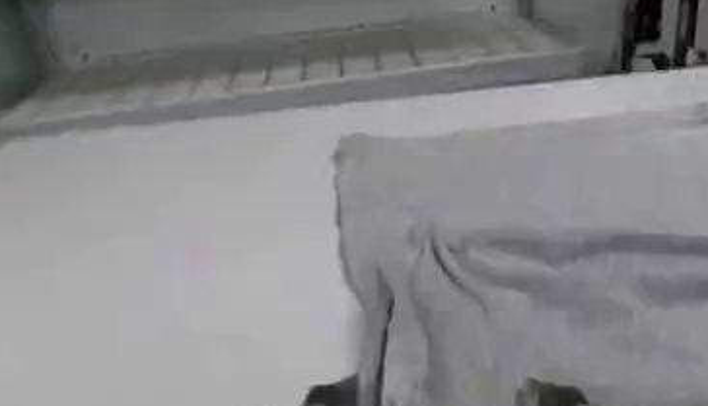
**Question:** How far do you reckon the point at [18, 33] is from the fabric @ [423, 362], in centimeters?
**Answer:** 119.9 centimeters

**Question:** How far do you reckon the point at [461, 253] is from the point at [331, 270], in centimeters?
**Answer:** 6.8 centimeters

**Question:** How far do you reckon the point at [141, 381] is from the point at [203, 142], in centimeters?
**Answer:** 31.6 centimeters

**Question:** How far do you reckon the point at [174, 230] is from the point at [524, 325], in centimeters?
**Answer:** 23.2 centimeters

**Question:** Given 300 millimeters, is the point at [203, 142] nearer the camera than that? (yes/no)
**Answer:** no

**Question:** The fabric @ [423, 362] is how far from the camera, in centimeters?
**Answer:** 24.8 centimeters

